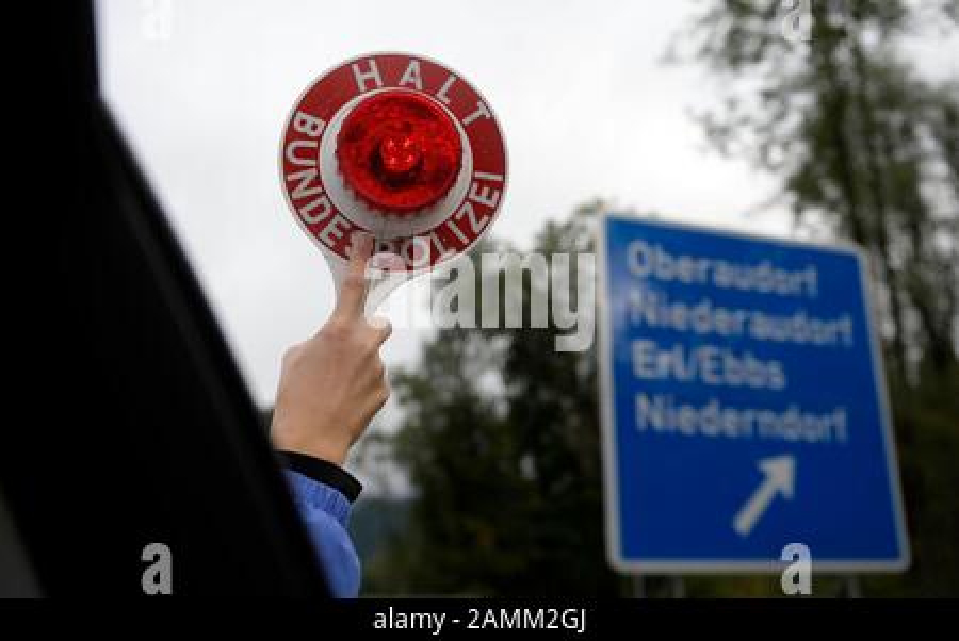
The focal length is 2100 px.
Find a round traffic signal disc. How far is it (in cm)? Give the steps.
Location: (395, 160)
Edge pixels: (284, 128), (504, 190)
Span in pixels = sqrt((504 - 284)^2 + (190 - 128)^2) = 229 px
Real span ≈ 15.5 cm
Distance = focal length * real span / span in pixels = 2100 * 15.5 / 229 = 142.1 cm
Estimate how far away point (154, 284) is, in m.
1.352
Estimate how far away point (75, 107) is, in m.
1.353
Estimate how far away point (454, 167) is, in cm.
142.6
